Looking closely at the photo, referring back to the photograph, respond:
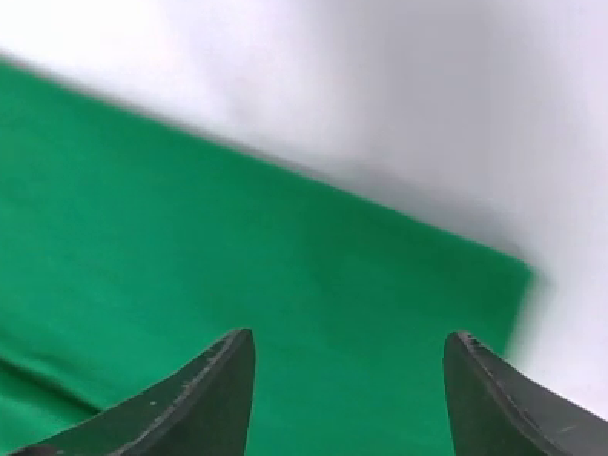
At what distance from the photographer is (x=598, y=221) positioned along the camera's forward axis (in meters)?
0.155

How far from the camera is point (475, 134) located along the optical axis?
162mm

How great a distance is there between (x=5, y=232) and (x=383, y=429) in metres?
0.157

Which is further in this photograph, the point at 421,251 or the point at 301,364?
the point at 301,364

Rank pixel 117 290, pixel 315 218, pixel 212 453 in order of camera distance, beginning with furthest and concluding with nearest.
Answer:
pixel 117 290
pixel 315 218
pixel 212 453

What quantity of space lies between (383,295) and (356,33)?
0.076m

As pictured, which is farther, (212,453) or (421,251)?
(421,251)

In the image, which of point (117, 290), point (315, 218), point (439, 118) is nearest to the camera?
point (439, 118)

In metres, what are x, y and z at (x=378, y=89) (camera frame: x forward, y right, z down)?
(0.170, 0.021, -0.038)

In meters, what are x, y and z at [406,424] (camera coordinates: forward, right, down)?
(0.190, 0.033, 0.064)

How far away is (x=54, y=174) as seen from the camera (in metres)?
0.217

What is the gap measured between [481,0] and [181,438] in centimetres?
12.7

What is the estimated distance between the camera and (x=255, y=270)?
19.7cm

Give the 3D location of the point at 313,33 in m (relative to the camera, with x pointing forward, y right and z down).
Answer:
(0.173, 0.003, -0.054)

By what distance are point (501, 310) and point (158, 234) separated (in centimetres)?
11.5

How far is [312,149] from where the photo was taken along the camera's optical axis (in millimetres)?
182

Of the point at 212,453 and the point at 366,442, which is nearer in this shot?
the point at 212,453

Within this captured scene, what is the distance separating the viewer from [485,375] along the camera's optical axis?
0.105 m

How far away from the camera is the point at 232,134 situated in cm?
19.1

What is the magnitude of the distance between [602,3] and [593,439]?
11.1cm

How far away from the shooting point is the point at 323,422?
0.661 feet

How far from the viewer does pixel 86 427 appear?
0.089 metres

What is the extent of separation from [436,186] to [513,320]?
4.5 centimetres
